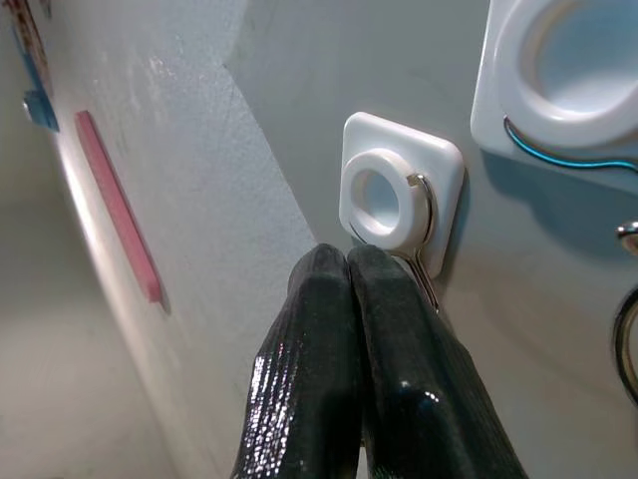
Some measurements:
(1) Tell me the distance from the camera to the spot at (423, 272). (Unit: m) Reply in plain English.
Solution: 0.125 metres.
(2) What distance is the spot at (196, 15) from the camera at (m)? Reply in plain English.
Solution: 0.216 metres.
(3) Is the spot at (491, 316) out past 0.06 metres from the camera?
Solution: Yes.
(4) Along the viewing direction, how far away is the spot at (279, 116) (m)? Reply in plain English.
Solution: The spot at (279, 116) sits about 0.178 metres away.
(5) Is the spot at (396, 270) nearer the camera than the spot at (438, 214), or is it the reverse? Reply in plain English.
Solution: Pretty sure it's the spot at (396, 270).
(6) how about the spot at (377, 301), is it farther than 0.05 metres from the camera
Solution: Yes.
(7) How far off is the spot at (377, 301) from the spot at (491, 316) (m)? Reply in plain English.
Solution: Somewhere around 0.059 metres.
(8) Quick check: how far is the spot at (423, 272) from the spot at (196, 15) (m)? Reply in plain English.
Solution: Approximately 0.187 metres.
